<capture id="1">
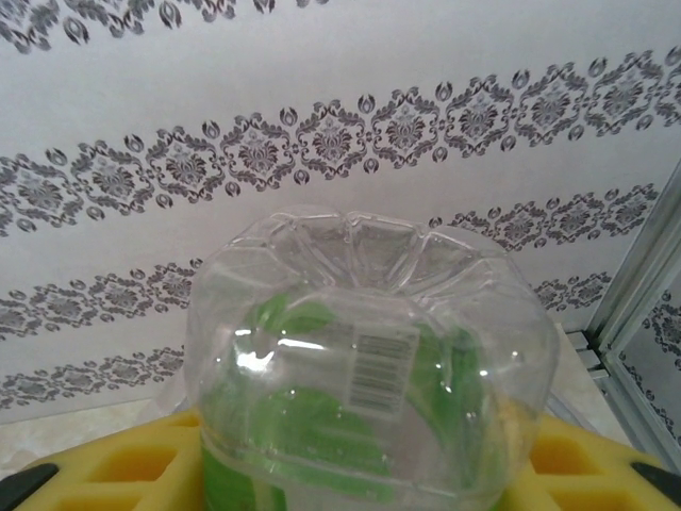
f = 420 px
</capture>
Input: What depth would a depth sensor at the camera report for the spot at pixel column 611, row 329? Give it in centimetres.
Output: 55.2 centimetres.
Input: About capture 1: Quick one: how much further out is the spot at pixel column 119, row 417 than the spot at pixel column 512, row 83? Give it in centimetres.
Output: By about 23.4 centimetres.
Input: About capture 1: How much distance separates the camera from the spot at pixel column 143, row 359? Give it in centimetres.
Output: The depth is 50.9 centimetres.
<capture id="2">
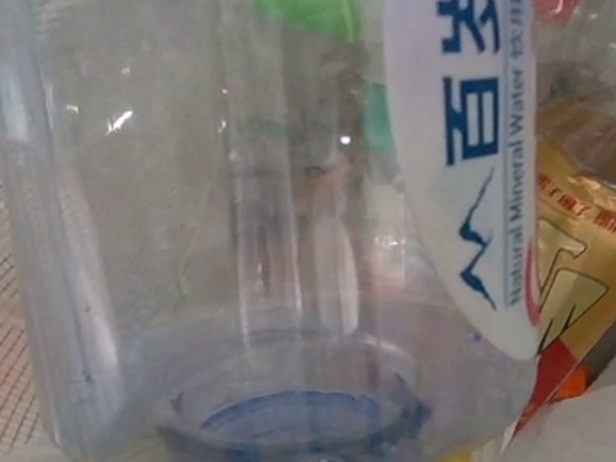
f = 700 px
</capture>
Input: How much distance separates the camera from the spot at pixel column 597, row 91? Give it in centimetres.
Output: Estimated at 23.8 centimetres.
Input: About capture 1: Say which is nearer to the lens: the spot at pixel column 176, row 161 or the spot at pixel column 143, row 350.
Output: The spot at pixel column 176, row 161 is nearer.
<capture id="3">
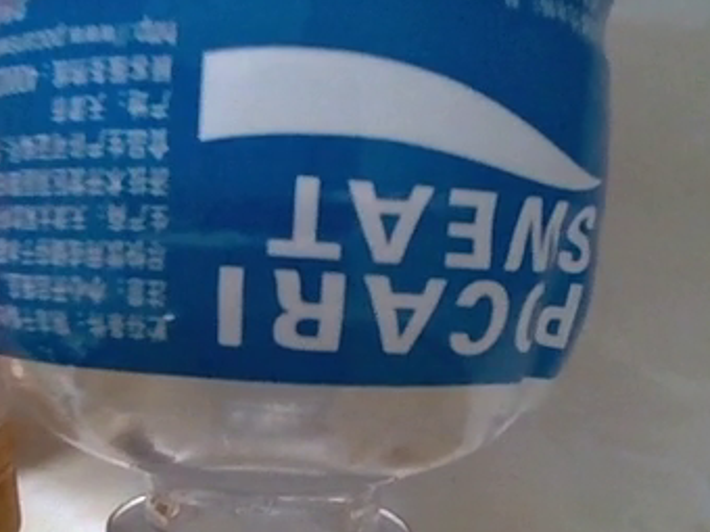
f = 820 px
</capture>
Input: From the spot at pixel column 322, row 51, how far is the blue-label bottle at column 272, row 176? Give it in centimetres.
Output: Close to 0.9 centimetres.
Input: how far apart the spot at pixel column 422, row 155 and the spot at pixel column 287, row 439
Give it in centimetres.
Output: Best guess: 2.3 centimetres.
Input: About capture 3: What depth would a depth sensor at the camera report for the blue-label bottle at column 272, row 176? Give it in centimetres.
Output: Roughly 5.4 centimetres.
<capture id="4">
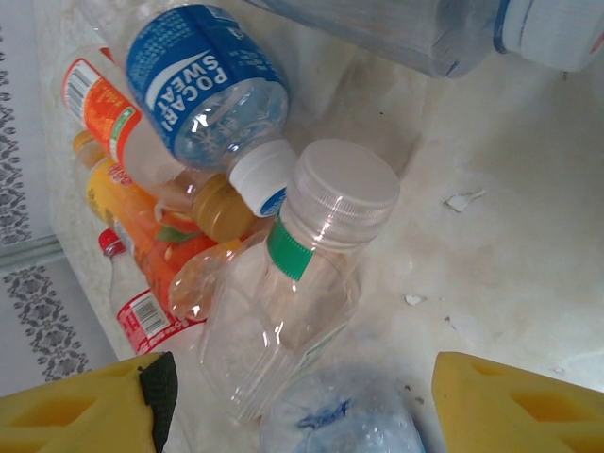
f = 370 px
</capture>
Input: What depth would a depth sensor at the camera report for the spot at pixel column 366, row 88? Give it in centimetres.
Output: It's about 15.5 centimetres away.
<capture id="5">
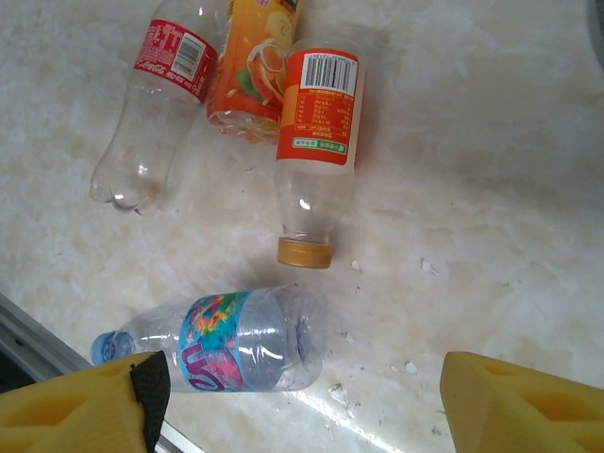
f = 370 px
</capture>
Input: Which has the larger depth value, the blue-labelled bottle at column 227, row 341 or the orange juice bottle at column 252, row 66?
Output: The orange juice bottle.
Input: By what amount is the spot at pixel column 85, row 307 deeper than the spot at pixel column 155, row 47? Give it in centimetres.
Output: About 7.3 centimetres further away.
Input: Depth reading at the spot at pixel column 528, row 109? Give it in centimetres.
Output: Depth: 25.3 centimetres.
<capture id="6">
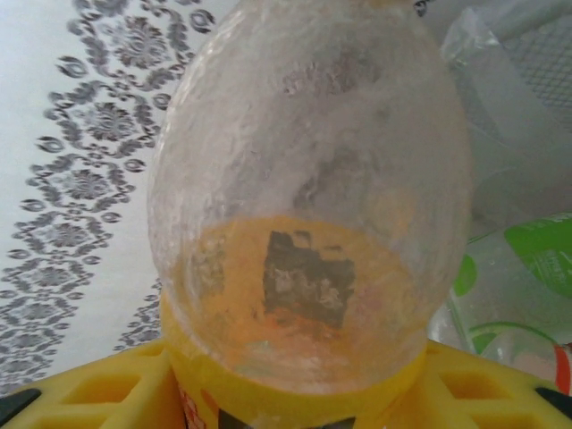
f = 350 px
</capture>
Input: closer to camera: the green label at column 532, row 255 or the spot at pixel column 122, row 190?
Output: Going with the green label at column 532, row 255.
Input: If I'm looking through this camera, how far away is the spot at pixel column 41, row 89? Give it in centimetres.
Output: It's roughly 21.1 centimetres from the lens.
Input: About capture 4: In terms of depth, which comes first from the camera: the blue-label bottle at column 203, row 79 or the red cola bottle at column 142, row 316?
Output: Going with the blue-label bottle.
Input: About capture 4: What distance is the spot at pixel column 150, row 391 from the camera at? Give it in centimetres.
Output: 7.9 centimetres, roughly.
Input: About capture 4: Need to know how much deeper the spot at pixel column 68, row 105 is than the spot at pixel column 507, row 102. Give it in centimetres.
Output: 11.7 centimetres, approximately.
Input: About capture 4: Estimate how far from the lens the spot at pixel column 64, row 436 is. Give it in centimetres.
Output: 5.6 centimetres.
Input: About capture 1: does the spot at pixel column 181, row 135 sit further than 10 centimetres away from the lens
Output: yes
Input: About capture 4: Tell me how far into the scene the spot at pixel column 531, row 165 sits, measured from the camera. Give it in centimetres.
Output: It's 12.0 centimetres away.
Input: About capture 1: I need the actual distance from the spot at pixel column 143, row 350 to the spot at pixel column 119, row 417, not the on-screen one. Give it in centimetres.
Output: They're about 13.3 centimetres apart.
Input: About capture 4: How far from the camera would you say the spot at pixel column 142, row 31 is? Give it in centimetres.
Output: About 15.3 centimetres from the camera.
